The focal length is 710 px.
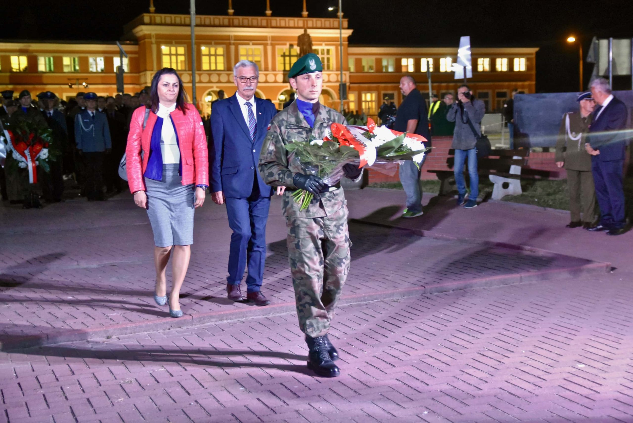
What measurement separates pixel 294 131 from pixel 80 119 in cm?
1034

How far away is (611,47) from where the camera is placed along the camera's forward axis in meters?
12.8

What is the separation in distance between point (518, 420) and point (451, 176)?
1066cm

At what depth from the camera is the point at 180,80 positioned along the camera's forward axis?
5.91m

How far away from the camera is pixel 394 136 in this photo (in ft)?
14.9

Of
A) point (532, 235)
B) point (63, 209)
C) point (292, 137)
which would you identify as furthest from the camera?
point (63, 209)

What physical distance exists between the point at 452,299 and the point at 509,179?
7243 millimetres

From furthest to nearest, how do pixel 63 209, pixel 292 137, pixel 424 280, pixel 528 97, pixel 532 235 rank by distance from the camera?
pixel 528 97 > pixel 63 209 > pixel 532 235 > pixel 424 280 > pixel 292 137

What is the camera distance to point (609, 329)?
5594 mm

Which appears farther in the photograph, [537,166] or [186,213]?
[537,166]

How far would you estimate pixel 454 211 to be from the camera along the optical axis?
12.0 meters

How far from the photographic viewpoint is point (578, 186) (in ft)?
33.1

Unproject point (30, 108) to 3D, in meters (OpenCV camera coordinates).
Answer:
(-5.33, -1.91, 13.20)

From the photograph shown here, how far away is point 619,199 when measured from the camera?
377 inches

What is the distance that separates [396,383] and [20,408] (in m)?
2.24

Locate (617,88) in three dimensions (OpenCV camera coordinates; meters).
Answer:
(21.37, -8.74, 50.41)

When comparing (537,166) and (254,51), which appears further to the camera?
(254,51)

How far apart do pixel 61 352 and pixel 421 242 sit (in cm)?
545

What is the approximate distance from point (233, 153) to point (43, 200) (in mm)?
9498

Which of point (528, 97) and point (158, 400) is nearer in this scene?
point (158, 400)

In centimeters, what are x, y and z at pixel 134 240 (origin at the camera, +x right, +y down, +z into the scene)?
(-252, 41, 985)

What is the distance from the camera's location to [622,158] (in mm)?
9500

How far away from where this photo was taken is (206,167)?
19.4 feet
